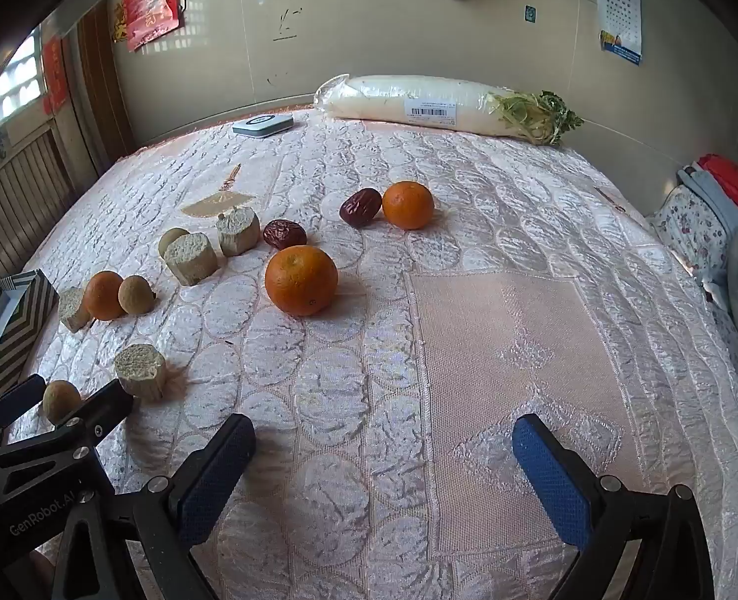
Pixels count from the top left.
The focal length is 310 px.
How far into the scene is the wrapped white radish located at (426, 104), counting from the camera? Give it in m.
Roughly 0.301 meters.

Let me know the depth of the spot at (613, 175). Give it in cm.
It's 69.8 centimeters away.

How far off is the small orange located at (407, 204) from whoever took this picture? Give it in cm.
It's roughly 17.3 centimeters from the lens.

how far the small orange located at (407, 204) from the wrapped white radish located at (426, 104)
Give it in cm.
Best guess: 22.1 centimeters.

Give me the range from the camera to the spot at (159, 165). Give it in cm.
Somewhere near 34.5 centimeters.

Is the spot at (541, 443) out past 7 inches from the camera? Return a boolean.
False

